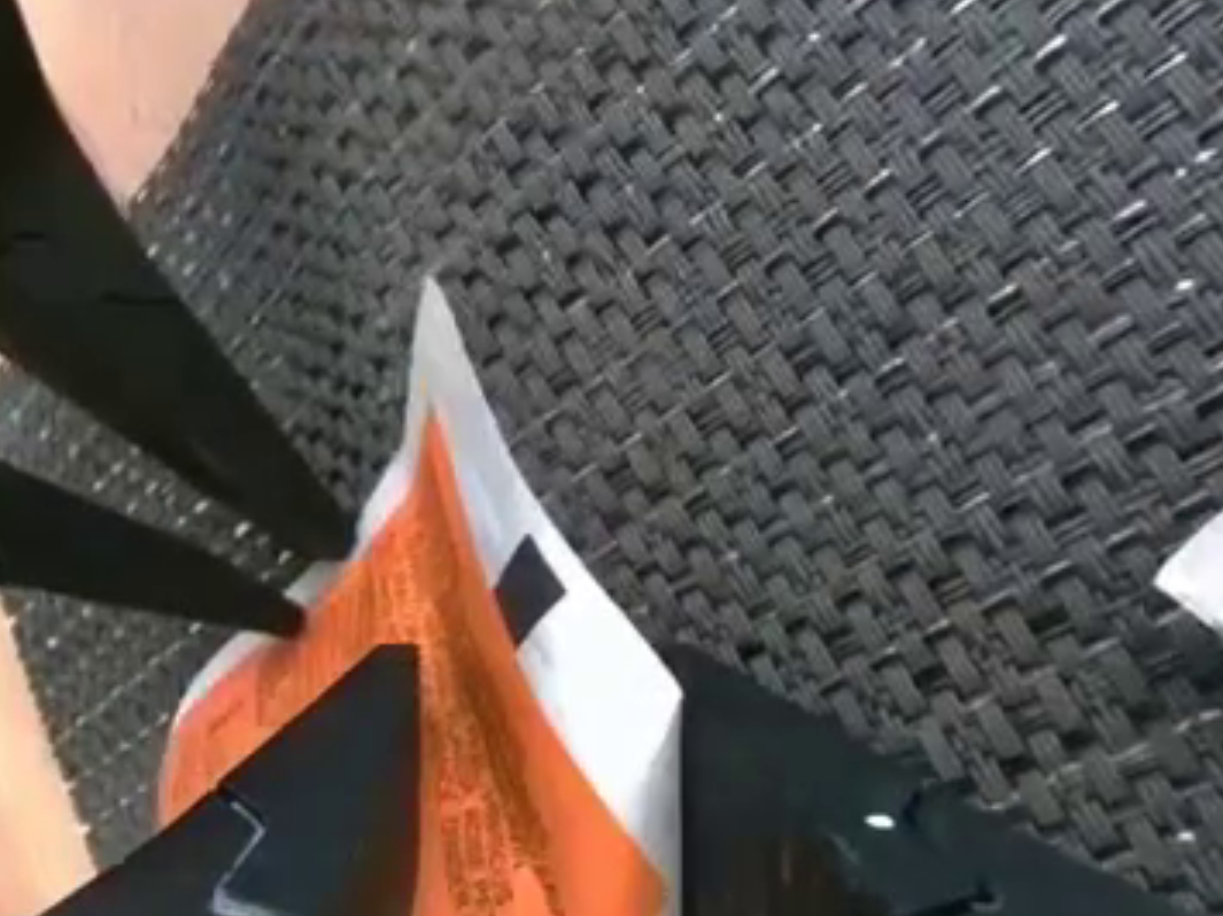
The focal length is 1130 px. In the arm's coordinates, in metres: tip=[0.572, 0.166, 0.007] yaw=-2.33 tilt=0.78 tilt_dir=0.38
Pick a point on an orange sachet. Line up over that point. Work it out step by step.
Orange sachet: pixel (449, 766)
Spot straight below the gripper: (555, 704)
Gap right in the picture ≈ -0.011 m
Gap up in the picture ≈ -0.007 m
Picture right, in the arm's axes = (cos(yaw), sin(yaw)) = (cos(-2.33), sin(-2.33)) = (-0.688, -0.725)
Picture up, in the arm's axes = (-sin(yaw), cos(yaw)) = (0.725, -0.688)
Move = gap right * picture right + gap up * picture up = -0.011 * (-0.688, -0.725) + (-0.007) * (0.725, -0.688) = (0.002, 0.013) m
Target = tip + move = (0.572, 0.166) + (0.002, 0.013) = (0.574, 0.179) m
Length of the move = sqrt(0.002^2 + 0.013^2) = 0.013 m
Lined up already (within 0.02 m)? 0.013 < 0.02, so yes
